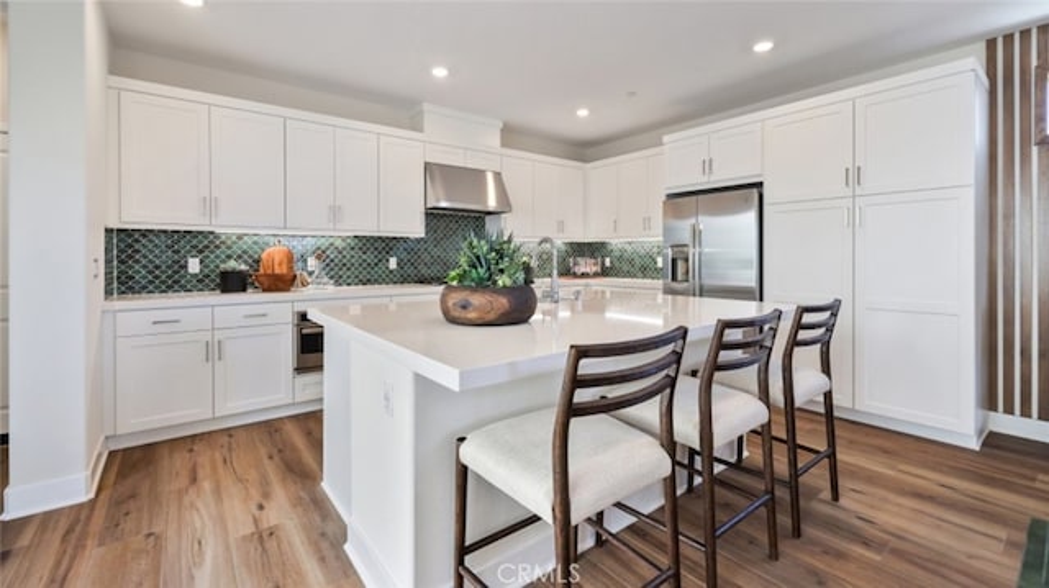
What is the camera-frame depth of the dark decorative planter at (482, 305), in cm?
176.7
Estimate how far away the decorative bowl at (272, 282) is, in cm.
353.7
